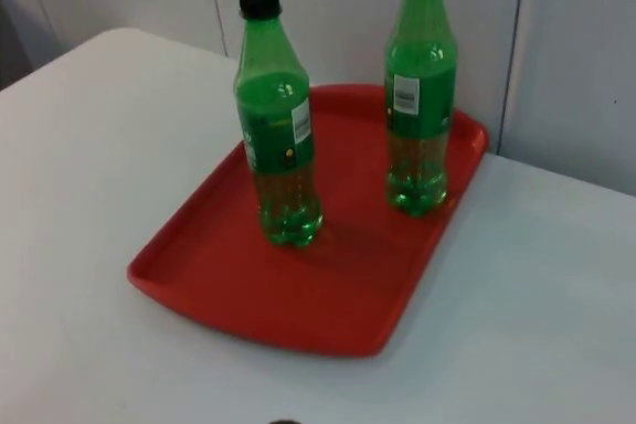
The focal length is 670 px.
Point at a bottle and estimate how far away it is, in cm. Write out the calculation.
Location: (271, 81)
Edge pixels: (242, 125), (310, 118)
Size in the image = sqrt((310 - 242)**2 + (125 - 118)**2) = 68 px
Real size ~ 5.6 cm
Depth = focal length * real size / size in the image = 670 * 5.6 / 68 = 55.2 cm
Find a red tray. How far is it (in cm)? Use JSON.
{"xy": [334, 296], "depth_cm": 59.9}
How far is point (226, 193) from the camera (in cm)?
70.7
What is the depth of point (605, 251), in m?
0.617
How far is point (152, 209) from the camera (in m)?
0.700
